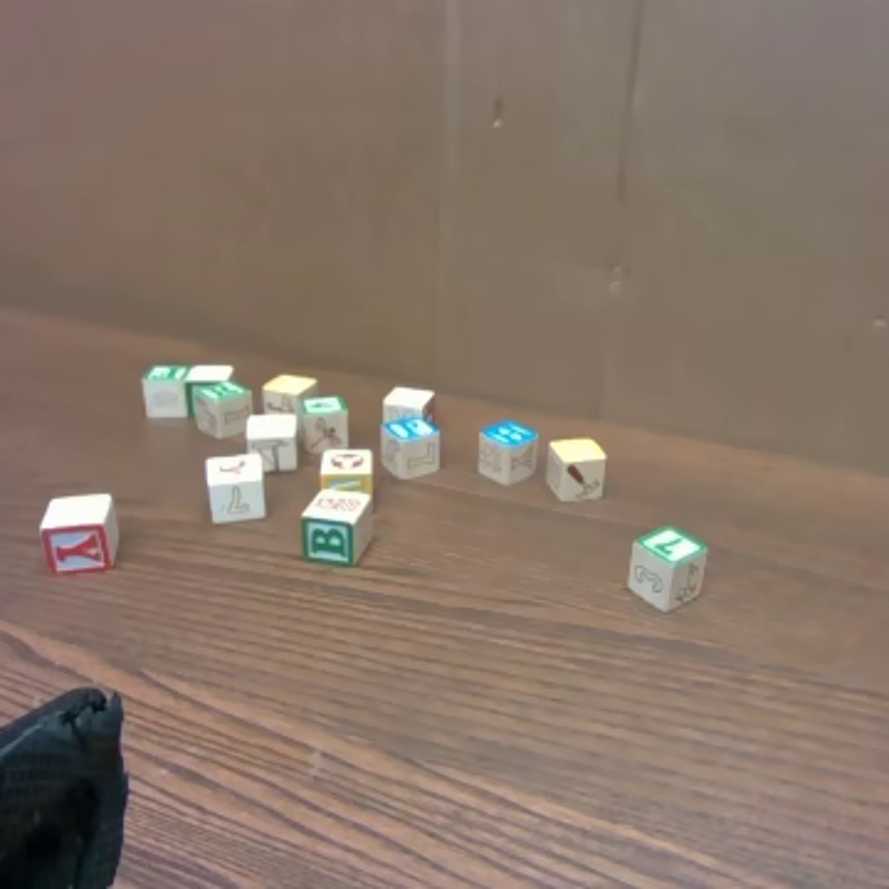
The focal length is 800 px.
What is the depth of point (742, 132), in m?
0.543
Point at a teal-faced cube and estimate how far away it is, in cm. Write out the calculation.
Pixel: (509, 443)
Endpoints: (508, 421), (508, 482)
Span in the image = 482 − 421 = 61 px
True span ≈ 4.2 cm
Depth = focal length × true span / span in the image = 800 × 4.2 / 61 = 55.1 cm
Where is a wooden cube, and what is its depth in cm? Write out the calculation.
Pixel: (339, 517)
Endpoints: (338, 492), (338, 564)
Span in the image = 564 − 492 = 72 px
True span ≈ 4.0 cm
Depth = focal length × true span / span in the image = 800 × 4.0 / 72 = 44.4 cm
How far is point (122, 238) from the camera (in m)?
0.779
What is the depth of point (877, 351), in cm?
56.8
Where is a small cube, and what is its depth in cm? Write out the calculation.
Pixel: (82, 517)
Endpoints: (76, 498), (82, 572)
Span in the image = √((82 − 76)² + (572 − 498)²) = 74 px
True span ≈ 3.9 cm
Depth = focal length × true span / span in the image = 800 × 3.9 / 74 = 42.2 cm
